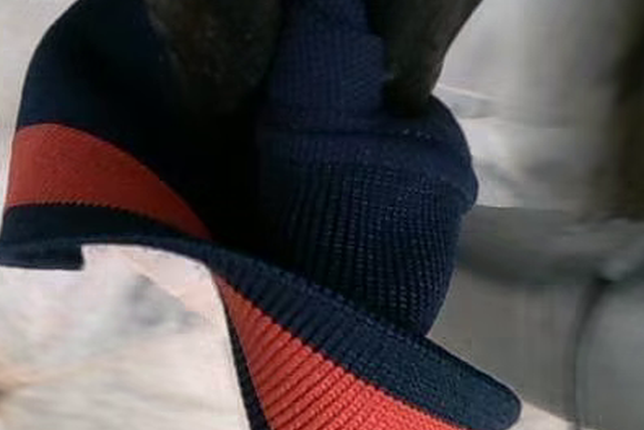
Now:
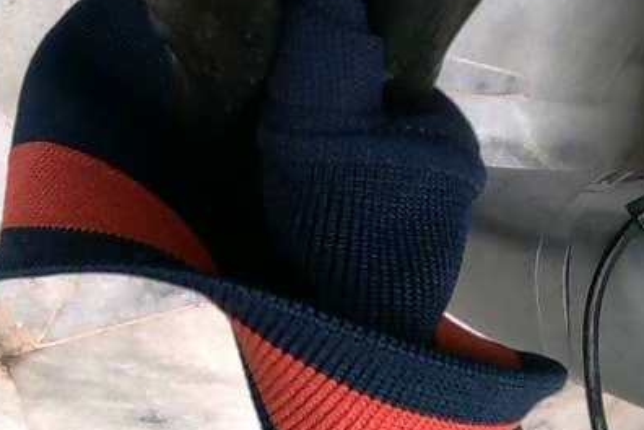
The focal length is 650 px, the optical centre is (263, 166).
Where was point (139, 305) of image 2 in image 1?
[125, 336]
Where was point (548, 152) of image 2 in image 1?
[523, 171]
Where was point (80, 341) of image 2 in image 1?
[66, 373]
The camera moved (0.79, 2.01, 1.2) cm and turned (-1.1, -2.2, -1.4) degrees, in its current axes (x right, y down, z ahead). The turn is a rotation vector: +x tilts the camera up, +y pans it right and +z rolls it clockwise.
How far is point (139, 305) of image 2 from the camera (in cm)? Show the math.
Same point in image 1: (125, 336)
Lens distortion: small
Without the rotation = (125, 336) rotated by (1.1, 2.2, 1.4) degrees = (148, 318)
Shift in y = 318 - 305 = 13 px
Pixels from centre = 318 - 166 = 152 px
Depth = (focal length * move down - pixels from centre * move ahead) / shift = (650 * 2.01 - 152 * 1.2) / 13 = (1306.5 - 182.4) / 13 = 1124.1 / 13 = 86.5 cm
